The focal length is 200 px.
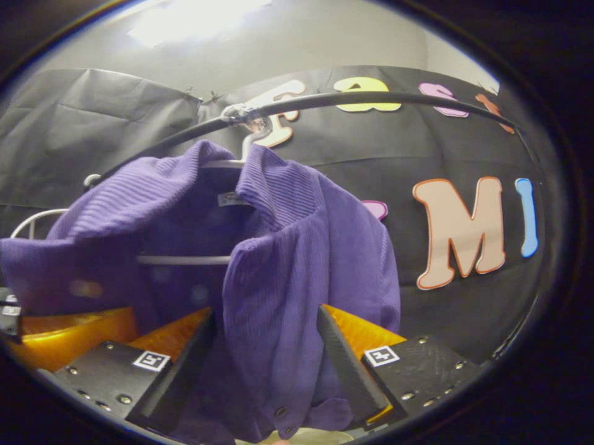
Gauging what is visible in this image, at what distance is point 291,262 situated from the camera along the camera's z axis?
0.529 ft

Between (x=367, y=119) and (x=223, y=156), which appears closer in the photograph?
(x=223, y=156)

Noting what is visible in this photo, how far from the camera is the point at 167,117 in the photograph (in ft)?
1.86

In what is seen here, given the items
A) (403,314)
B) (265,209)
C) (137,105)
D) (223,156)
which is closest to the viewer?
(265,209)

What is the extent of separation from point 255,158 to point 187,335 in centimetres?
16.2

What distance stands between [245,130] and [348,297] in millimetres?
701

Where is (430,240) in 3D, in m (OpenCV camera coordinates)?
(0.329, 0.046, 0.397)

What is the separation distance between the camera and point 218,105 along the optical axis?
29.54 inches

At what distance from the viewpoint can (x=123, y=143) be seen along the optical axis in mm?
414

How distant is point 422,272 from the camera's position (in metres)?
0.39

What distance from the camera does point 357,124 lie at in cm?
51.9

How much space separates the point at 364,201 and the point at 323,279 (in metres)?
0.34

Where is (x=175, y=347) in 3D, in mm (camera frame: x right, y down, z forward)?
(-61, 77, 70)

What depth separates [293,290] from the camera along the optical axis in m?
0.16

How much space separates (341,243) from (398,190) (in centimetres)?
33.2

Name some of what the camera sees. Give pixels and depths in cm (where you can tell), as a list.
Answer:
- rod (362, 99): 16.6 cm
- white hanger (182, 260)
- garment (60, 268)

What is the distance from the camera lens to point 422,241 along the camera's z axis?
40.6 centimetres

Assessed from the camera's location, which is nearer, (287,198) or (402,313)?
(287,198)
